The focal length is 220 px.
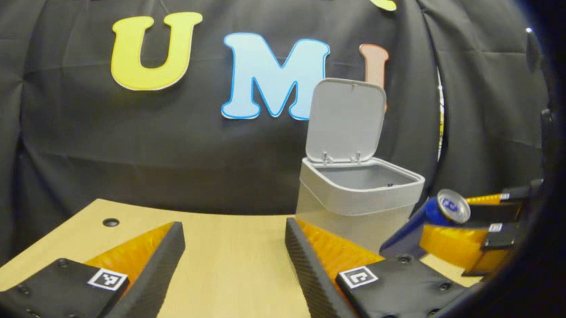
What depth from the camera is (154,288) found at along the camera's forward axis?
0.07 meters

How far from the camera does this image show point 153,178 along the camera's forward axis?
2.255 ft

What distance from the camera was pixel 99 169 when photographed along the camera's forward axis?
2.026 ft

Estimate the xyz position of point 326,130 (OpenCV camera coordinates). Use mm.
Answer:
(107, -75, 517)

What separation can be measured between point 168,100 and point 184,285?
64.2 centimetres

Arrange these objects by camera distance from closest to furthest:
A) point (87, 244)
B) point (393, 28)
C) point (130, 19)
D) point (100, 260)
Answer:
point (100, 260)
point (87, 244)
point (130, 19)
point (393, 28)

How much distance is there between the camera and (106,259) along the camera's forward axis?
7.3 centimetres

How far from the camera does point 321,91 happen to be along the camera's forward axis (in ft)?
1.57

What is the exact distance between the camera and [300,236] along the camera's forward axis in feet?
0.43

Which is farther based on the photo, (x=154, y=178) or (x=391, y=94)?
(x=391, y=94)

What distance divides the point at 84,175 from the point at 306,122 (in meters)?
0.92

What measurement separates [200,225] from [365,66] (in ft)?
3.11

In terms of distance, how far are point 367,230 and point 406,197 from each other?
10.2 cm

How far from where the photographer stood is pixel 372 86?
0.50 meters

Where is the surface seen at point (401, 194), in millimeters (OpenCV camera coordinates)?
(231, 83, 369)

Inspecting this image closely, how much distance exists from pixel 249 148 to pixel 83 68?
2.483 feet

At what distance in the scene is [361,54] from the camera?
788mm

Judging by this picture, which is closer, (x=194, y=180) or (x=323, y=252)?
(x=323, y=252)

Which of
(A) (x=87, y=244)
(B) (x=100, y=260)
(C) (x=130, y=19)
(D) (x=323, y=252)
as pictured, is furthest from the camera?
(C) (x=130, y=19)

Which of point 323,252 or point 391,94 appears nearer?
point 323,252

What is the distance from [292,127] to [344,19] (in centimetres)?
59.2

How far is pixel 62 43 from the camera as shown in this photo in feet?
1.35

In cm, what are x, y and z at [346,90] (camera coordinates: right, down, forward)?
(16.1, -18.0, 49.0)
